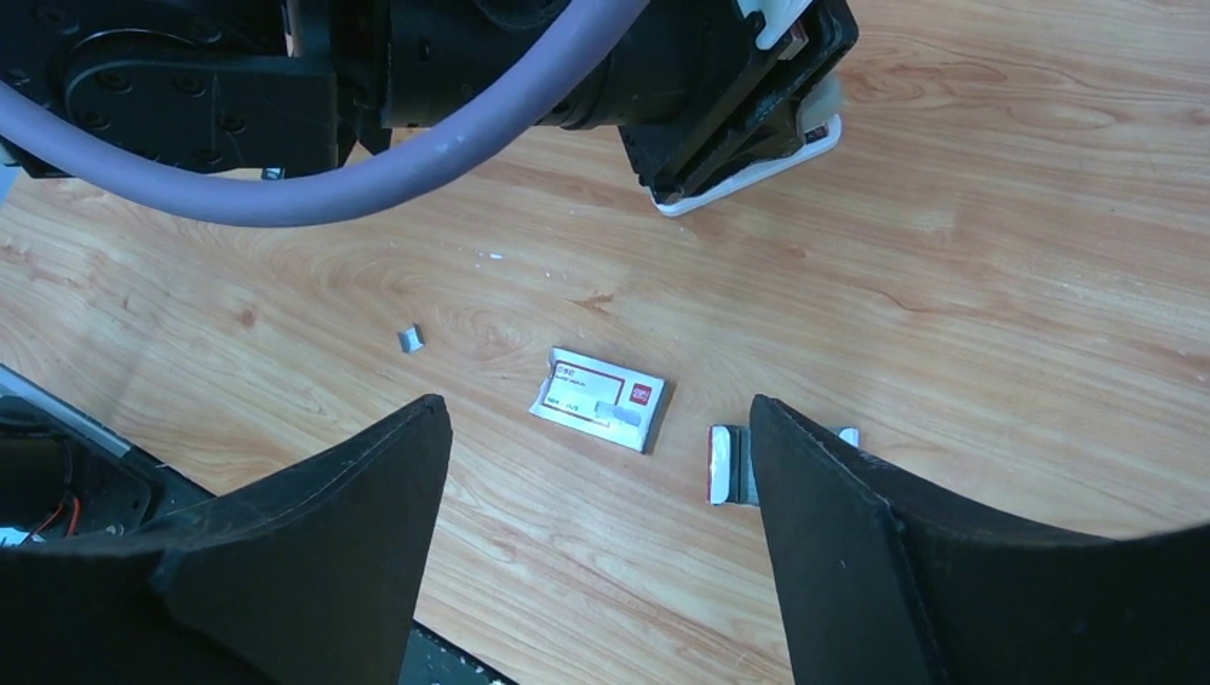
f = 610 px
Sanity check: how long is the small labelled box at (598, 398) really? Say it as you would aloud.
Six centimetres.
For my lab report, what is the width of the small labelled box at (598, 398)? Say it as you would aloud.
Four centimetres.
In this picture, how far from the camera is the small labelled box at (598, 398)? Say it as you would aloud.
Thirty-two centimetres.
